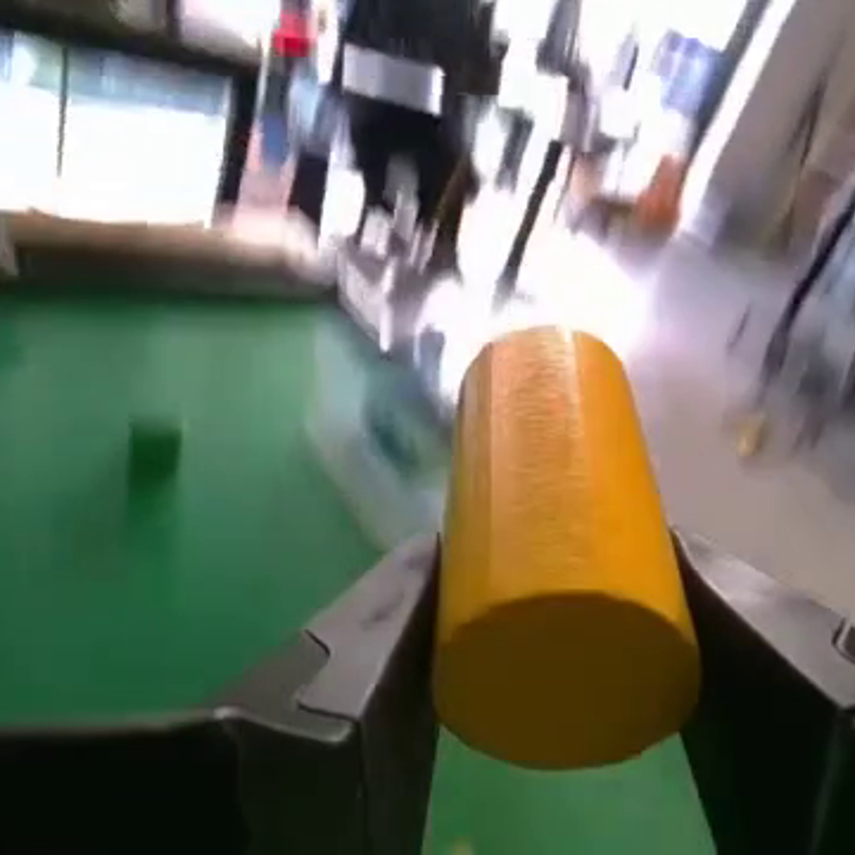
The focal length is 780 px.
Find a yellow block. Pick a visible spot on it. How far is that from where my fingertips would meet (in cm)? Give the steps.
Where the fingertips would meet: at (563, 564), depth ~ 10.9 cm
Yellow block: at (568, 644), depth ~ 8.1 cm
Ahead = object depth - fingertip depth = 8.1 - 10.9 = -2.8 cm
Right of the fingertips ~ -0.2 cm
Down from the fingertips ~ 0.4 cm
Total distance = sqrt(ahead**2 + right**2 + down**2) = sqrt((-2.8)**2 + (-0.2)**2 + 0.4**2) = 2.8 cm
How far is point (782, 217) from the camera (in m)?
3.959
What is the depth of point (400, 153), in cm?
299.9
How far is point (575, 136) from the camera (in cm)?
392.9
